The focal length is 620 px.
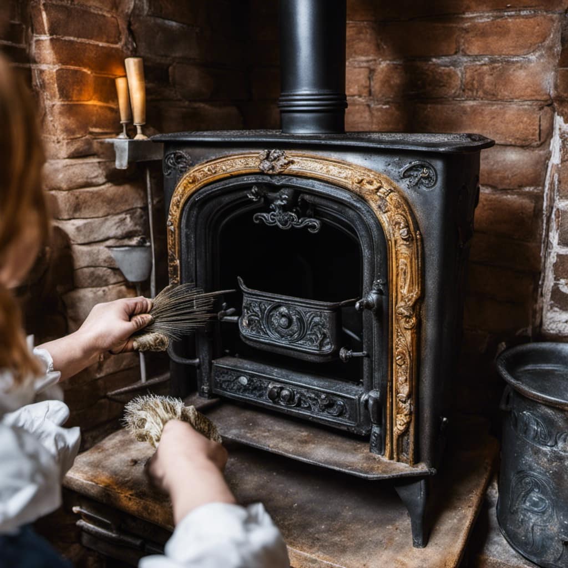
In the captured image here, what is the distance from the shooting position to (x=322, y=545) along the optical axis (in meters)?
1.41

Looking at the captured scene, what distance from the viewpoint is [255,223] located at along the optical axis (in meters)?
1.66

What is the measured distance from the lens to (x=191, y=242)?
5.27 feet

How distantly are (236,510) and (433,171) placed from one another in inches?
31.7

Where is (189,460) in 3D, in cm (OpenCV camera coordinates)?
(-14, 26, 89)

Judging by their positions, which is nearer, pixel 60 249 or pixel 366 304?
pixel 366 304

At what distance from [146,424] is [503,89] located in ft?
4.48

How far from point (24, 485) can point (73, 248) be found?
1.19 m

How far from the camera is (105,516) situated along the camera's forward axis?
1.67 meters

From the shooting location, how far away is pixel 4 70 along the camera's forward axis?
2.02 feet

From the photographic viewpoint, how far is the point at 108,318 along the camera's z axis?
137 centimetres

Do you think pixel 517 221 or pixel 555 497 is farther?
pixel 517 221

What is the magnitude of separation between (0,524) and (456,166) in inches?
41.6

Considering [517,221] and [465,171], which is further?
[517,221]

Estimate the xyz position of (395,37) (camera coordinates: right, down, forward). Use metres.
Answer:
(0.34, -0.76, 1.91)

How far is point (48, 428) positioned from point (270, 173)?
29.2 inches

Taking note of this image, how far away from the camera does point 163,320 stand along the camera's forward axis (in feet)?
4.90

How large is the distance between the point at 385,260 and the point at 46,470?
2.76ft

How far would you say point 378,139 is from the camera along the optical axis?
1.33 meters

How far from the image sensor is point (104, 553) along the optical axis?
5.62ft

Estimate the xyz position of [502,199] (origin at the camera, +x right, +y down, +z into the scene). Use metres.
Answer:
(0.65, -0.25, 1.82)
